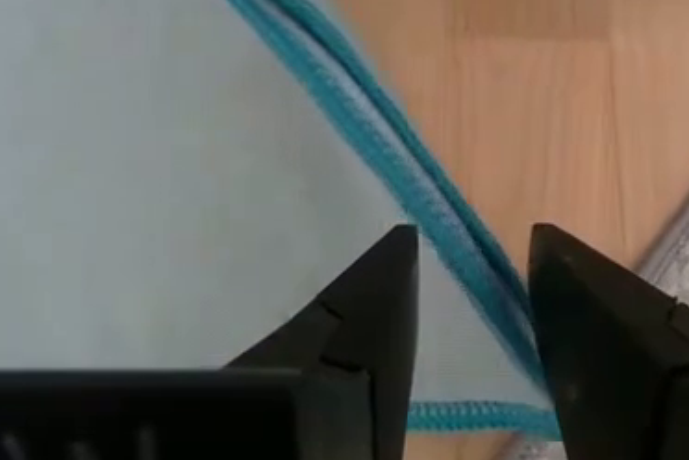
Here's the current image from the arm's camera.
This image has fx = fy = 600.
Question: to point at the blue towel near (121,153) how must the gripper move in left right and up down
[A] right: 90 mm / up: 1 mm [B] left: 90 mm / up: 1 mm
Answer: [B] left: 90 mm / up: 1 mm

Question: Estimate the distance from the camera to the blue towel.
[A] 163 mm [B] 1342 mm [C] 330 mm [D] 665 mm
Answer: [A] 163 mm

